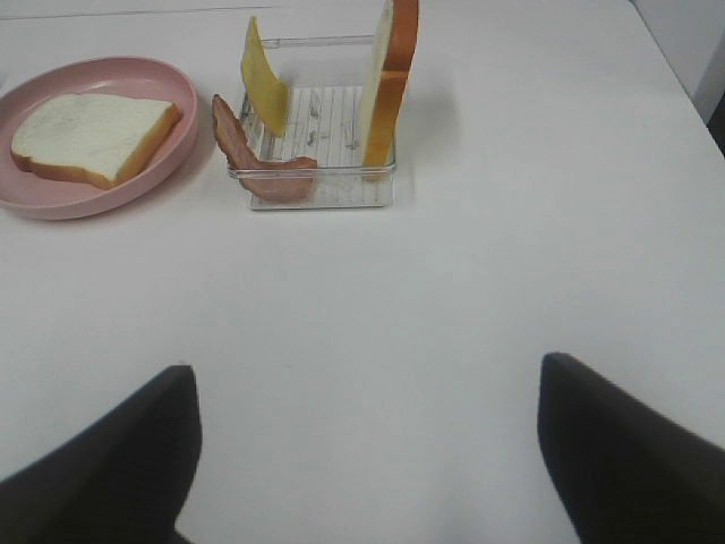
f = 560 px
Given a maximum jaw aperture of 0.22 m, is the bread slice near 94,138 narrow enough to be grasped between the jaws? Yep
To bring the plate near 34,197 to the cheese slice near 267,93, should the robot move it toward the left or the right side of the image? Right
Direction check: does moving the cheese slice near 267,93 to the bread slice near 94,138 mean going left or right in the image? Left
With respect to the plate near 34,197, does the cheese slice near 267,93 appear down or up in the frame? Up
